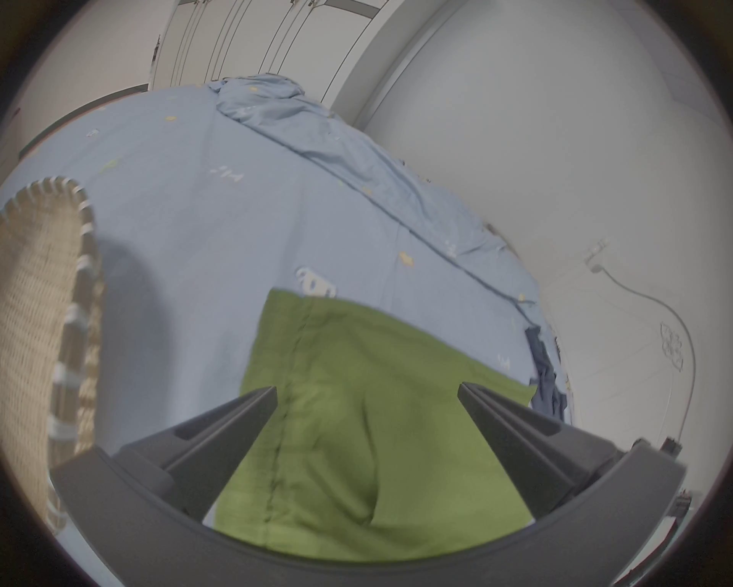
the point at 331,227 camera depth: 11.2 inches
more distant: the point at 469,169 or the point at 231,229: the point at 469,169
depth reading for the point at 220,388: 4.6 inches
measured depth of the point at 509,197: 45.0 inches
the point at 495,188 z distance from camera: 44.7 inches
